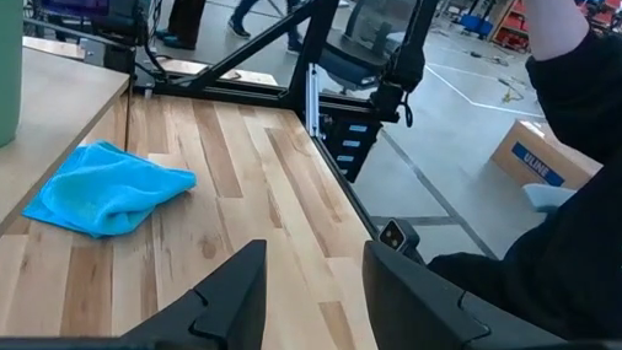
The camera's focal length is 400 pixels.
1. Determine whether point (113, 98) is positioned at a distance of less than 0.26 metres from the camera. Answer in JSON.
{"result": false}
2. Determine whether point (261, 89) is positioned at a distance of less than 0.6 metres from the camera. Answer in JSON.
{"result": false}
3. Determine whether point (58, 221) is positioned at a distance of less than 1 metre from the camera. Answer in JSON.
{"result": true}
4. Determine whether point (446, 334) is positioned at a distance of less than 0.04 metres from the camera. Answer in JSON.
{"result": false}
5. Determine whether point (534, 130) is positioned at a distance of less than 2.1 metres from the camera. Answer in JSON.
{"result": false}
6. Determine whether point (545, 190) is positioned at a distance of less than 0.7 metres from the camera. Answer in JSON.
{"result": false}
